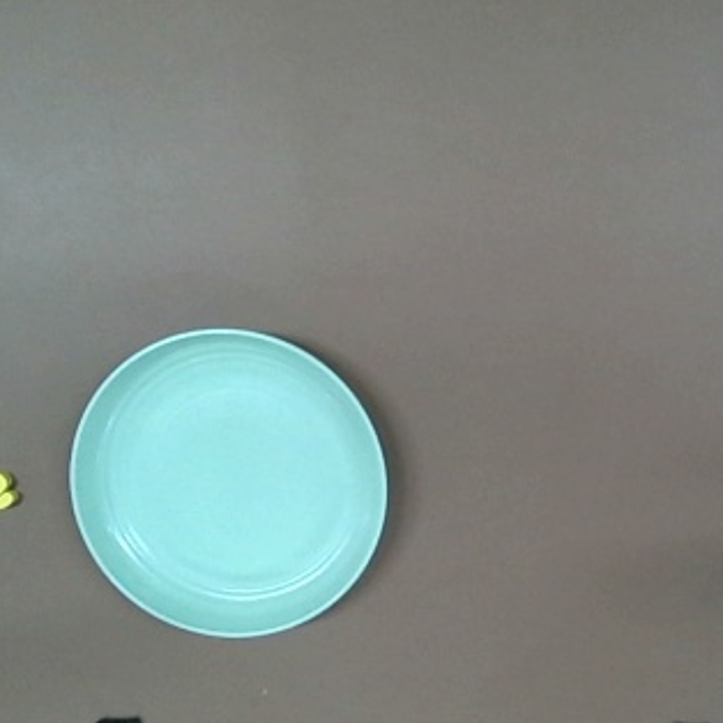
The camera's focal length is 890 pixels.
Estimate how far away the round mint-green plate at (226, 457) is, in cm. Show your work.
Physical span ≈ 19.8 cm
Edge pixels: (72, 483), (385, 483)
Span in pixels = 385 - 72 = 313 px
Depth = focal length * physical span / span in pixels = 890 * 19.8 / 313 = 56.3 cm
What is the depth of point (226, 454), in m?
0.575
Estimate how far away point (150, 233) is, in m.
0.555
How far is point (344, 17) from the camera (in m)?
0.534
